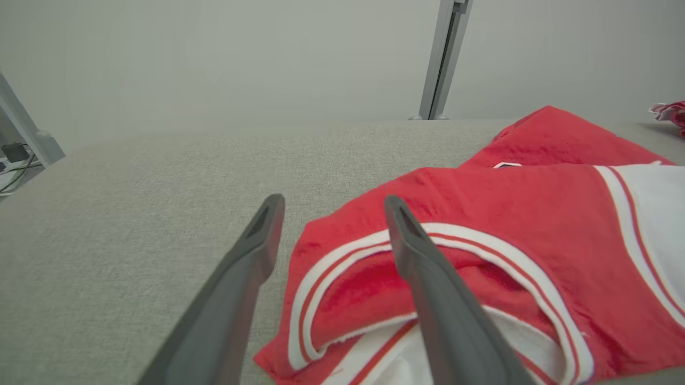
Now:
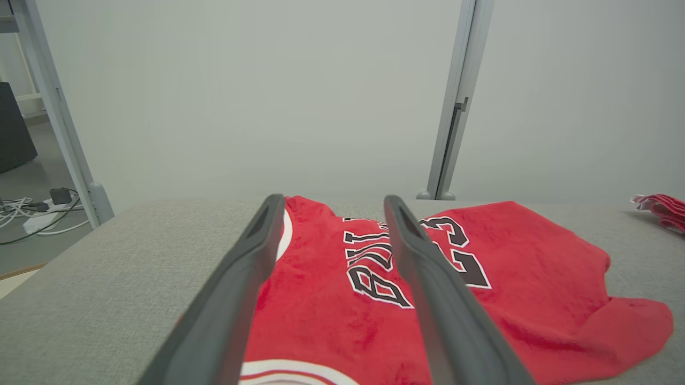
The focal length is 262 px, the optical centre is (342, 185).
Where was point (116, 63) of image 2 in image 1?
out of view
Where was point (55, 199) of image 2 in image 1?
[10, 156]
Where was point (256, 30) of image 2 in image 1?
out of view
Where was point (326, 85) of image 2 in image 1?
out of view
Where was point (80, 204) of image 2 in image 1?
[37, 159]
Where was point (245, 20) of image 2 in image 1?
out of view
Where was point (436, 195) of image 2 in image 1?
[430, 115]
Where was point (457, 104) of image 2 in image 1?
[456, 3]
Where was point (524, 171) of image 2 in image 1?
[527, 82]
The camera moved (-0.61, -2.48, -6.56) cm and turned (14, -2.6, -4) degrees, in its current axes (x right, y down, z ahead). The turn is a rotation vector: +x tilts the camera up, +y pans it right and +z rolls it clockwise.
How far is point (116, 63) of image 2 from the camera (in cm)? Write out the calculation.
Same point in image 1: out of view, so can't triangulate
Depth by eye ~ 60.0 cm
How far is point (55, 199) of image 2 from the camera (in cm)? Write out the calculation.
Same point in image 1: (10, 156)
Lens distortion: too large to triangulate
Depth by eye ~ 100.4 cm
